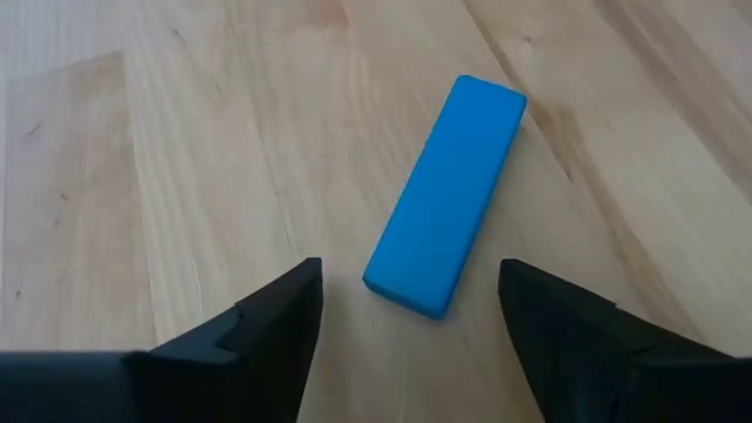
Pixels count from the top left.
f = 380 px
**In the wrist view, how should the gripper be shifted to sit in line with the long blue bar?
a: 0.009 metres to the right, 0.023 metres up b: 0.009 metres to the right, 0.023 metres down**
a

